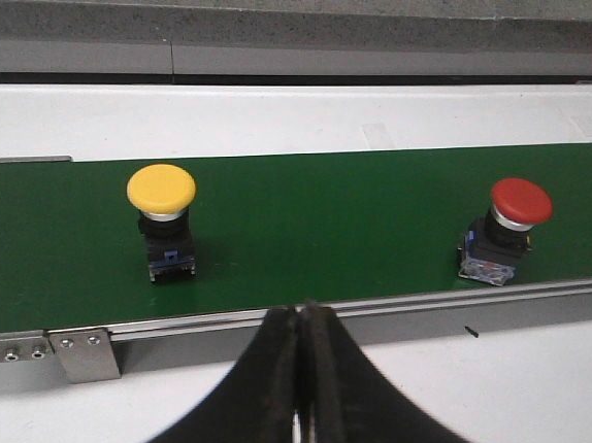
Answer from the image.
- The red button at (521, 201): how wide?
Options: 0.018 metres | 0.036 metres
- 0.036 metres
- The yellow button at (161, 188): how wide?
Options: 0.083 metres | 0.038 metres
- 0.038 metres
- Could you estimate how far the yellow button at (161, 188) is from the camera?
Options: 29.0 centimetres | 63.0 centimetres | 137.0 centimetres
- 29.0 centimetres
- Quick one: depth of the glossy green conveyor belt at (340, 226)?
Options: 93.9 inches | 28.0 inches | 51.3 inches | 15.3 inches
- 15.3 inches
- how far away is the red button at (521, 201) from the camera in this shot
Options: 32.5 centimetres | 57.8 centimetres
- 32.5 centimetres
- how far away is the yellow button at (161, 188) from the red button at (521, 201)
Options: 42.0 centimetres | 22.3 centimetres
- 22.3 centimetres
